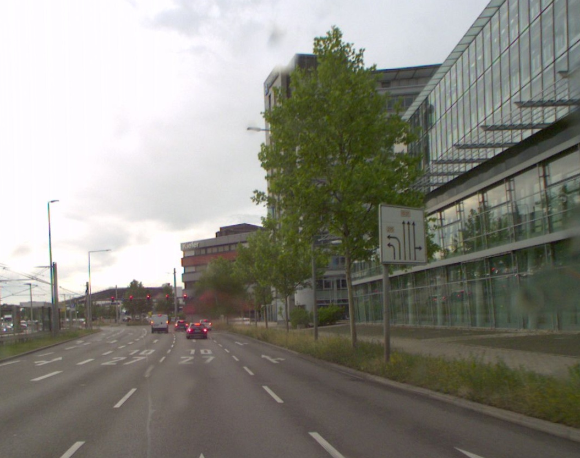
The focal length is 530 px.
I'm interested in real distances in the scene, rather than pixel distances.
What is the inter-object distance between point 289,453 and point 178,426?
2.21 metres

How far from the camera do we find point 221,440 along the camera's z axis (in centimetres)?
661

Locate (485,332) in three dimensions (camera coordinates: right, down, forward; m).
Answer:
(9.53, 5.29, 28.52)

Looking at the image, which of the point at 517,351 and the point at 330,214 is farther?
the point at 330,214

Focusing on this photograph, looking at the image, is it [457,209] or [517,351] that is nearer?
[517,351]

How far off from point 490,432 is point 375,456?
7.54 feet

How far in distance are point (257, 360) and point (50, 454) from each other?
52.8 ft

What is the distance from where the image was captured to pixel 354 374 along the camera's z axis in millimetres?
16271

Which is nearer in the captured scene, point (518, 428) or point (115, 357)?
point (518, 428)

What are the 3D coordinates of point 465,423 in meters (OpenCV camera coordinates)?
(2.57, 2.89, 8.16)

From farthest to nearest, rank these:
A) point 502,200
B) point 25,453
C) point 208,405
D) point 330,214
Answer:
point 502,200
point 330,214
point 208,405
point 25,453

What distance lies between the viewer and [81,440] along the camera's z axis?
21.3 ft

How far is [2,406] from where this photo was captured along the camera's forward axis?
924 cm

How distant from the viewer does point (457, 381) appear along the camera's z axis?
11.1 m

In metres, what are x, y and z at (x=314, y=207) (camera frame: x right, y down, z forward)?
(0.66, -0.64, 18.81)

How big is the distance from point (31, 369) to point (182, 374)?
630cm

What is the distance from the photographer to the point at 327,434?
7.22 m

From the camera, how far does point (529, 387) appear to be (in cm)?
896

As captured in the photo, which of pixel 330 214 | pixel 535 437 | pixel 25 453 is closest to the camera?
pixel 25 453

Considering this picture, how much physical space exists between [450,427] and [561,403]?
161cm

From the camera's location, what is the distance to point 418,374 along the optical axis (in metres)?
13.0

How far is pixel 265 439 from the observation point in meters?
6.77

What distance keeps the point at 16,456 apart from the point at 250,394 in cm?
623
